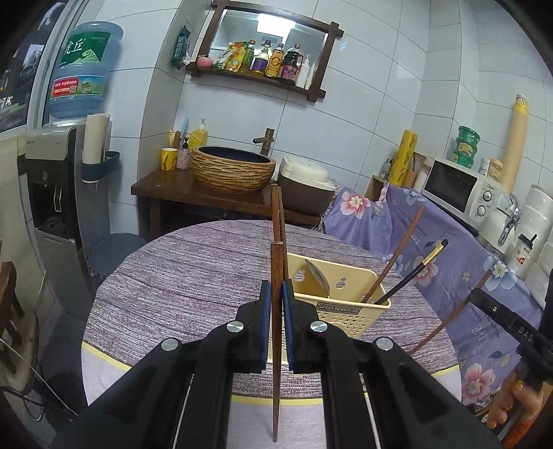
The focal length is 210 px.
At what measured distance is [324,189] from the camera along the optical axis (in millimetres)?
780

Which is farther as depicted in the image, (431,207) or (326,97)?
(326,97)

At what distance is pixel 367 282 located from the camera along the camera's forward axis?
26.9cm

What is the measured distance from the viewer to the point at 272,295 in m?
0.11

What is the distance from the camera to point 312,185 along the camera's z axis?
763 millimetres

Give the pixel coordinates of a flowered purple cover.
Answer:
[467,263]

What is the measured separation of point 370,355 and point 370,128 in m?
1.41

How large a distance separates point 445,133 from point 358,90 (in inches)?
23.46

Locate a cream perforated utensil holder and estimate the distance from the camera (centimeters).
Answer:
(340, 304), 20.2 centimeters

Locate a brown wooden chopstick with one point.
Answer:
(275, 363)

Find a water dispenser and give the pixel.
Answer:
(59,193)

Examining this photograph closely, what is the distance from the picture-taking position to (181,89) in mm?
894

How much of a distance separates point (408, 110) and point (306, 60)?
2.635 feet

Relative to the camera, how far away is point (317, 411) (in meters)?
0.21

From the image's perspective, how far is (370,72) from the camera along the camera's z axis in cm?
95.3

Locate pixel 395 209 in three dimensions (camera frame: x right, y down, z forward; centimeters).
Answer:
(65.9, -12.7, 104.7)

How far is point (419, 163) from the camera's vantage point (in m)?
1.02

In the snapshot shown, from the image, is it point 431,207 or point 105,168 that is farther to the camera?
point 431,207

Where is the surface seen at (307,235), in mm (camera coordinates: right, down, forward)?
(95, 12, 661)

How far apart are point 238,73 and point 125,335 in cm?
112.6

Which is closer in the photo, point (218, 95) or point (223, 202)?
point (223, 202)
